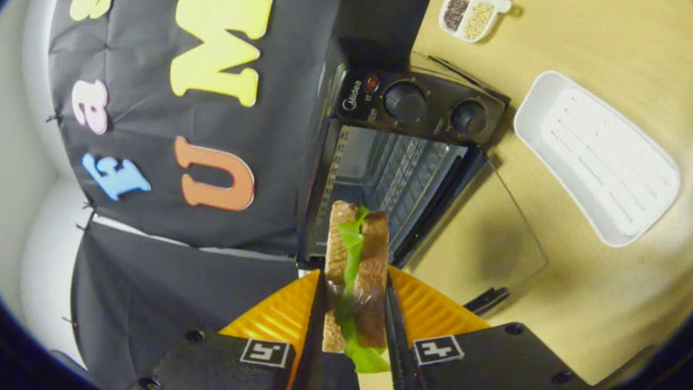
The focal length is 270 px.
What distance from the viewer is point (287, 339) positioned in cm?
8.0

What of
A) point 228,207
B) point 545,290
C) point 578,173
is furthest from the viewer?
point 228,207

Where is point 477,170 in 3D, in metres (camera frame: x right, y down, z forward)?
(0.143, -0.027, 0.268)

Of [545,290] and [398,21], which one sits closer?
[545,290]

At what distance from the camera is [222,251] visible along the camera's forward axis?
1.116m

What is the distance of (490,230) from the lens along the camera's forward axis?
0.903 ft

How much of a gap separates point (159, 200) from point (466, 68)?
1.117m

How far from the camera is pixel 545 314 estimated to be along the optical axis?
0.568 feet

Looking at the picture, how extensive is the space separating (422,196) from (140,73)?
2.745 feet

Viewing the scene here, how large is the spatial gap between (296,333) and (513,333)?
74 mm

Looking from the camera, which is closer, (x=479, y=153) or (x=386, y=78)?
(x=386, y=78)

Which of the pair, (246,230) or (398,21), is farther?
(246,230)

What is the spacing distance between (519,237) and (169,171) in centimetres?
100.0

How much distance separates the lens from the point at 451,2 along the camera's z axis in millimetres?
311

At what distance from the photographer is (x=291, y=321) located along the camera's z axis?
92 millimetres

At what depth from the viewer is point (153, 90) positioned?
587mm

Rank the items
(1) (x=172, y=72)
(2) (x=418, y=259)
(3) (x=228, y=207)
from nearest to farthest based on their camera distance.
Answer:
(2) (x=418, y=259)
(1) (x=172, y=72)
(3) (x=228, y=207)

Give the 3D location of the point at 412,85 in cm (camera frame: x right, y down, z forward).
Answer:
(5.6, -10.3, 20.4)

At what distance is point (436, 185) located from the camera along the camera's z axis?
0.311m

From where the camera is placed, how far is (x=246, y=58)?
21.85 inches

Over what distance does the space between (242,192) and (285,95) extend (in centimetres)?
43.1

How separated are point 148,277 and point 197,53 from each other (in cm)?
107.1

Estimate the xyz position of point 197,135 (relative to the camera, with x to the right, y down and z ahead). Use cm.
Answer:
(-46.2, -19.4, 71.7)
